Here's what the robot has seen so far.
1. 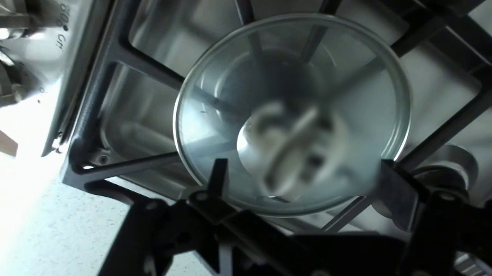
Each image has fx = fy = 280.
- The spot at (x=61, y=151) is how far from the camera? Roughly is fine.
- approx. 26 cm
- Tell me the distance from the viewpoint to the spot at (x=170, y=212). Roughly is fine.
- approx. 11 cm
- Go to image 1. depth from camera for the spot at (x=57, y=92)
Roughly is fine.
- approx. 22 cm
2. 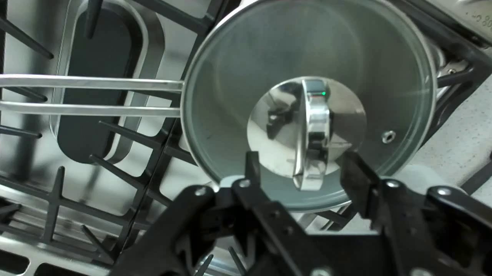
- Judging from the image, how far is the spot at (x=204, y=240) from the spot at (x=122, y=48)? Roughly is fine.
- approx. 29 cm
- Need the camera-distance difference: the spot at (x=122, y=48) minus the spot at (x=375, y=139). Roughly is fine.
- approx. 12 cm
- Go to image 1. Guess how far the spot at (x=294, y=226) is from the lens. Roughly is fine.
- approx. 35 cm
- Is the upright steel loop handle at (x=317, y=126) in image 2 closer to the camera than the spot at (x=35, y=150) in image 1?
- yes
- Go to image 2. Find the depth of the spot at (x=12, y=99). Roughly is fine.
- approx. 36 cm
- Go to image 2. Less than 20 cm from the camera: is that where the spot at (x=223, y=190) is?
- yes
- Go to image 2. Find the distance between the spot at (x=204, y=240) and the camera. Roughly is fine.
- approx. 12 cm
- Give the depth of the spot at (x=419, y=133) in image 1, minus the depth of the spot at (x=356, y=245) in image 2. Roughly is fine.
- 22 cm
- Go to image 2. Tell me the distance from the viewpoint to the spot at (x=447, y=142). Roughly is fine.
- approx. 38 cm
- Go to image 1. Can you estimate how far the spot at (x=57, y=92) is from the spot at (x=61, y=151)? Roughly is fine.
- approx. 7 cm
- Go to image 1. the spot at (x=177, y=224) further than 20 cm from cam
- no
